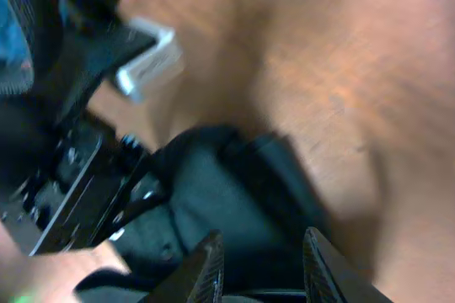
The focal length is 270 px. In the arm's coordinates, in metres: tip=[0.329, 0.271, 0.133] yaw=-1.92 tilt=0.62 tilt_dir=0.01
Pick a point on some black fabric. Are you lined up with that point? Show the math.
Black fabric: at (236, 197)
Going straight down, the gripper lands at: (300, 217)
Offset right in the picture: about -0.044 m
Offset up in the picture: about 0.016 m
Picture right, in the arm's axes = (cos(yaw), sin(yaw)) = (cos(-1.92), sin(-1.92)) = (-0.342, -0.940)
Picture up, in the arm's axes = (-sin(yaw), cos(yaw)) = (0.940, -0.342)
Move = offset right * picture right + offset up * picture up = -0.044 * (-0.342, -0.940) + 0.016 * (0.940, -0.342) = (0.030, 0.036) m
New position = tip + move = (0.329, 0.271) + (0.030, 0.036) = (0.359, 0.307) m
Length of the move = sqrt(0.030^2 + 0.036^2) = 0.047 m
Lined up (within 0.02 m)? 0.047 >= 0.02, so no
